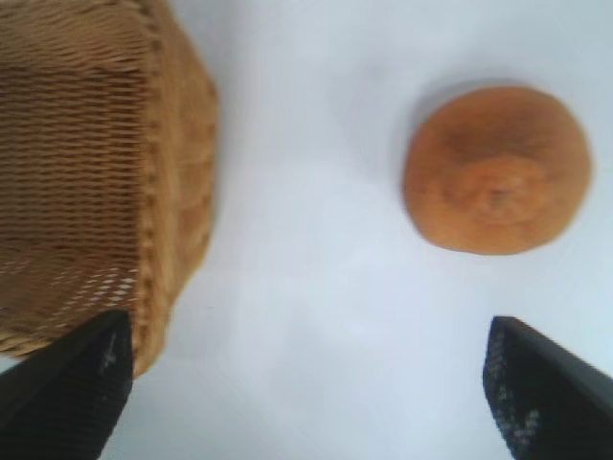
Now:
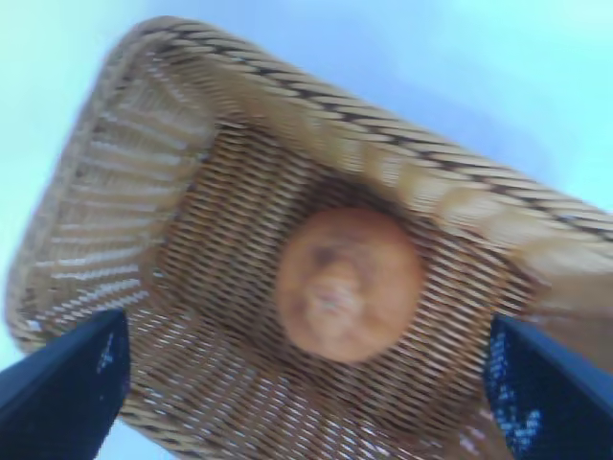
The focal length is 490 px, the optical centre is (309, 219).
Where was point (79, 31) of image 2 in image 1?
out of view
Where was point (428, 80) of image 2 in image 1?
out of view
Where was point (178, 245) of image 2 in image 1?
out of view
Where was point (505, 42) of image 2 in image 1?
out of view
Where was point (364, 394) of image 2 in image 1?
[120, 242]
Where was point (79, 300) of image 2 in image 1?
out of view
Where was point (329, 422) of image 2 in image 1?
[91, 273]
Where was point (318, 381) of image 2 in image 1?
[86, 249]
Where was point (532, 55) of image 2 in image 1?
out of view
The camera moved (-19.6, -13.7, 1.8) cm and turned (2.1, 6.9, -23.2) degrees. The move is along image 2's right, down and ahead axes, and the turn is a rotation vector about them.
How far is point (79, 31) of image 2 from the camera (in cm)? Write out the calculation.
In image 1: out of view, so can't triangulate
Depth by eye ≈ 33.2 cm
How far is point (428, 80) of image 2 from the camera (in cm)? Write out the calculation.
In image 1: out of view, so can't triangulate
Depth by eye ≈ 28.6 cm
